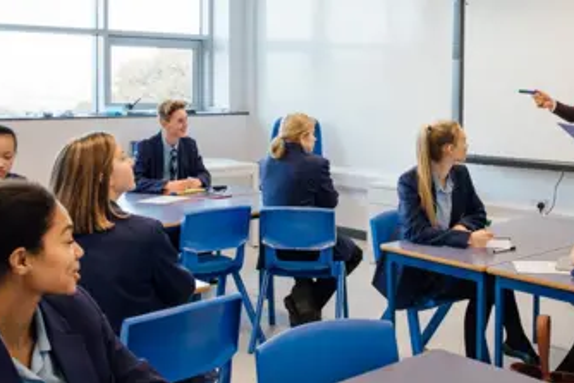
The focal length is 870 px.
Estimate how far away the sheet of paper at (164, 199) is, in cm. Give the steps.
Endpoints: (139, 200), (186, 199)
True span ≈ 26.6 cm
Apparent span = √((186 − 139)² + (200 − 199)²) = 47 px
Distance = focal length × true span / apparent span = 870 × 26.6 / 47 = 492.4 cm
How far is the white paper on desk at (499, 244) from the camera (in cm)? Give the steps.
Endpoints: (487, 242), (512, 245)
True span ≈ 11.2 cm
Apparent span = √((512 − 487)² + (245 − 242)²) = 25 px
Distance = focal length × true span / apparent span = 870 × 11.2 / 25 = 389.8 cm
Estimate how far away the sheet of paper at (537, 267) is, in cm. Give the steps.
Endpoints: (514, 269), (569, 270)
True span ≈ 21.4 cm
Apparent span = √((569 − 514)² + (270 − 269)²) = 55 px
Distance = focal length × true span / apparent span = 870 × 21.4 / 55 = 338.5 cm
